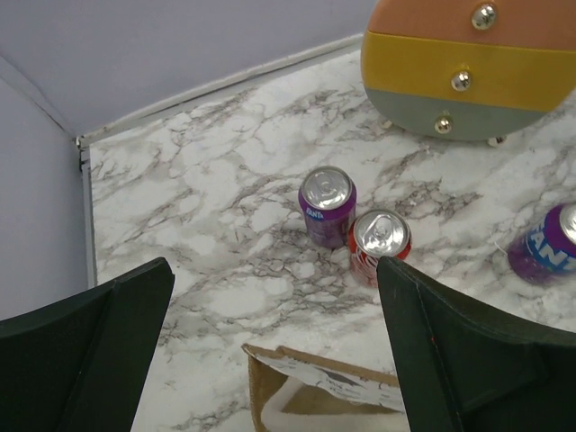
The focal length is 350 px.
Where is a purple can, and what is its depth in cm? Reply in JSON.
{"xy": [327, 193], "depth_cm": 37.7}
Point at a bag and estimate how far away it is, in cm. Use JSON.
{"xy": [302, 391], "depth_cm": 26.3}
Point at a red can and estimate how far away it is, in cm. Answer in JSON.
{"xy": [379, 234], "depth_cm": 35.0}
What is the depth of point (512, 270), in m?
0.425
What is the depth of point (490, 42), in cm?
34.7
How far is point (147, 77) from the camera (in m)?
0.595
